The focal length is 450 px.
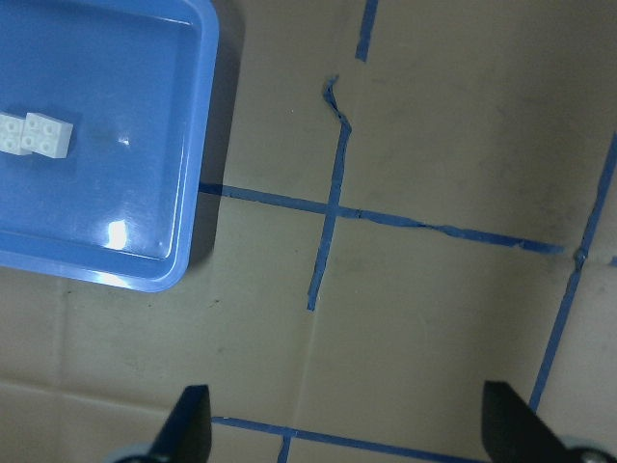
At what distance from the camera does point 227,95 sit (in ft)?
1.312

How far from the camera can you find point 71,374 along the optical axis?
467 millimetres

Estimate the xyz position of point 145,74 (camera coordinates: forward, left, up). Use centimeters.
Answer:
(39.9, 14.7, 13.9)

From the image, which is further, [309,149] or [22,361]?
[22,361]

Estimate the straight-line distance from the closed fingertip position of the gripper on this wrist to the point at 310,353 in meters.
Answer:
0.298

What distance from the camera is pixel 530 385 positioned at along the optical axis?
0.450m

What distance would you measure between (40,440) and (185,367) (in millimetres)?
191

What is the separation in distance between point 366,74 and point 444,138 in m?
0.089

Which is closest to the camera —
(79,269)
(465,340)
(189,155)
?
(189,155)

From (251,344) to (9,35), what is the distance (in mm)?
361

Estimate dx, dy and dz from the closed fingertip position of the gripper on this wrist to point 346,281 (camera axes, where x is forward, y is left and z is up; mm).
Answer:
(273, -23, 10)

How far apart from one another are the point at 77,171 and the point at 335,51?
0.262m

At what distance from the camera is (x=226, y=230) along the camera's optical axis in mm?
426

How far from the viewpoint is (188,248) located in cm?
40.0

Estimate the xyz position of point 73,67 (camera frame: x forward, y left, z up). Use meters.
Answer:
(0.400, 0.212, 0.147)

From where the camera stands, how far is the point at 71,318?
1.485ft

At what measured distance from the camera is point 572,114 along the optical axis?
1.290 feet

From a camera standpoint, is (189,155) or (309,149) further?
(309,149)

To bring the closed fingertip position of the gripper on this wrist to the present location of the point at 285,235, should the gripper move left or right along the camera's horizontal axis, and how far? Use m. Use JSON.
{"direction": "left", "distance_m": 0.035}

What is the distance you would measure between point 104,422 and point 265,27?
0.431 m

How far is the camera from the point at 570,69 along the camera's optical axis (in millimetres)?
386

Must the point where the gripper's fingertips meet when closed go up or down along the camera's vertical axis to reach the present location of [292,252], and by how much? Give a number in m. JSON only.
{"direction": "up", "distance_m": 0.038}

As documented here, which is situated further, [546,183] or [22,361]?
[22,361]

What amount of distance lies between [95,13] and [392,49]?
26.0 cm

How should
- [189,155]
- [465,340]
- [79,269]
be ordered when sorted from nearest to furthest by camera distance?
[189,155], [79,269], [465,340]

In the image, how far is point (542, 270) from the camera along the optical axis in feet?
1.392

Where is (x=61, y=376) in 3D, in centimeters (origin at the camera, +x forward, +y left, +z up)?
(46.7, 26.1, -15.2)
